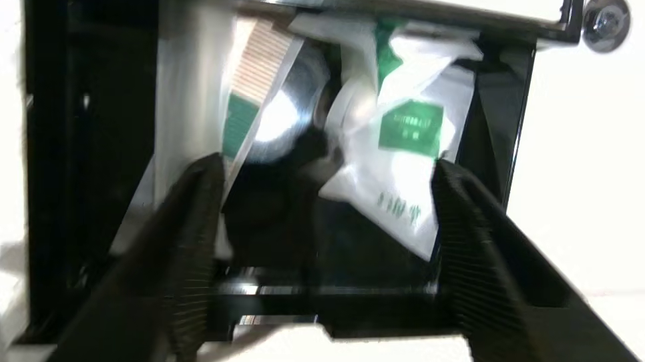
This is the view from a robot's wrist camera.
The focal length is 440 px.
the depth at the spot at pixel (x=105, y=111)? Answer in a sentence.
The spot at pixel (x=105, y=111) lies at roughly 19.3cm from the camera.

Let me check the distance from the spot at pixel (x=51, y=159) to the spot at pixel (x=52, y=245). Answer in a sentence.
The segment joining the spot at pixel (x=51, y=159) and the spot at pixel (x=52, y=245) has a length of 3.7cm.

Distance, the spot at pixel (x=392, y=350) to the spot at pixel (x=101, y=181)? Answer in a sentence.
Going straight from the spot at pixel (x=392, y=350) to the spot at pixel (x=101, y=181) covers 18.6cm.

Which one's further back, the spot at pixel (x=392, y=350) or the spot at pixel (x=52, y=245)? Answer in a sentence.
Of the spot at pixel (x=392, y=350) and the spot at pixel (x=52, y=245), the one sitting further away is the spot at pixel (x=392, y=350).

Determine the additional camera distance of the spot at pixel (x=590, y=260) over the spot at pixel (x=116, y=76). Answer in a sentence.
The camera's distance to the spot at pixel (x=590, y=260) is greater than its distance to the spot at pixel (x=116, y=76) by 9.5cm.

